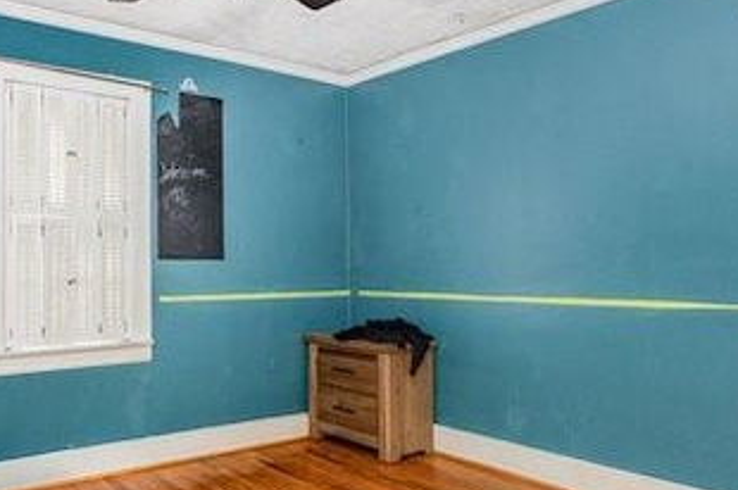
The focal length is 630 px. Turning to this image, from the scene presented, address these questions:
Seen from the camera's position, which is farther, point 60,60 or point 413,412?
point 413,412

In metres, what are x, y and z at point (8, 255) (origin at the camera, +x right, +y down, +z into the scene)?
(-2.03, 0.05, 3.21)

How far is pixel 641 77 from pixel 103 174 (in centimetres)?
303

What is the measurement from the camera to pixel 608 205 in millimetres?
3932

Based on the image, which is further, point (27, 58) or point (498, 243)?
point (498, 243)

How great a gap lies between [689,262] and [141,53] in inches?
130

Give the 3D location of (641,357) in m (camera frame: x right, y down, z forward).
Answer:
(1.37, 0.61, 3.76)

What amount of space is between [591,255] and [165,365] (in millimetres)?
2621

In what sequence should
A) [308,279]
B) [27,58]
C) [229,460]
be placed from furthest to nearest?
1. [308,279]
2. [229,460]
3. [27,58]

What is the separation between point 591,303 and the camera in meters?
3.97

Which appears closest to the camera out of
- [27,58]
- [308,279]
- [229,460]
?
[27,58]

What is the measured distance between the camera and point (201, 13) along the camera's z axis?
371 cm

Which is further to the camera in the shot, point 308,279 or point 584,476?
point 308,279

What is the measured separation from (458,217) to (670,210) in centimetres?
125

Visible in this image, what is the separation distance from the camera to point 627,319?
3.83m

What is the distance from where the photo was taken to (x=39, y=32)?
11.3 ft

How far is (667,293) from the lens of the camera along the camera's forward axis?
3698mm

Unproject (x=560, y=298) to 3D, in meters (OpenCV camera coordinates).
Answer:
(1.06, 0.33, 4.09)

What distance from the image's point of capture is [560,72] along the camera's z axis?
415 cm

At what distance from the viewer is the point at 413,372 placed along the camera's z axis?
172 inches

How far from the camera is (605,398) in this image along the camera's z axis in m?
3.86

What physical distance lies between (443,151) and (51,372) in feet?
9.80

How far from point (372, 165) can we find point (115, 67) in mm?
2092
